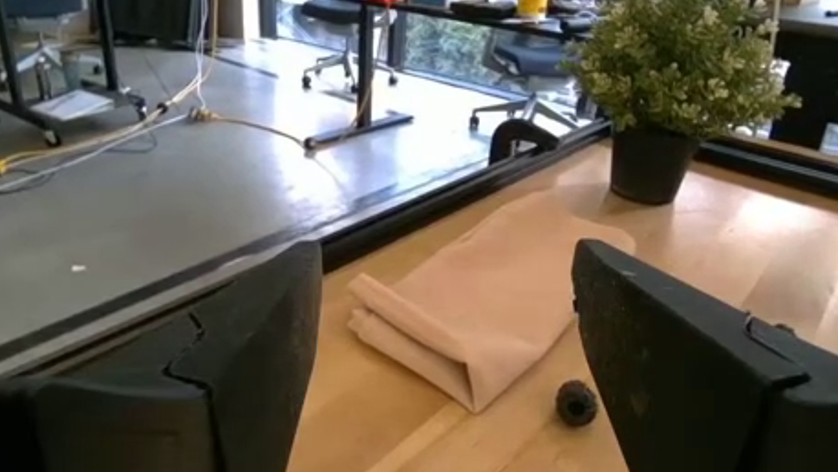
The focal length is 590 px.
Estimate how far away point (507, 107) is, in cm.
345.7
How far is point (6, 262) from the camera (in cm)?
185.7
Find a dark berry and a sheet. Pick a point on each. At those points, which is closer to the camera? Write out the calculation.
Dark berry: pixel (579, 401), depth ≈ 32.0 cm
Sheet: pixel (483, 299), depth ≈ 41.2 cm
Comparison: 32.0 < 41.2
Closer to the camera: dark berry
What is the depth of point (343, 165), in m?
2.738
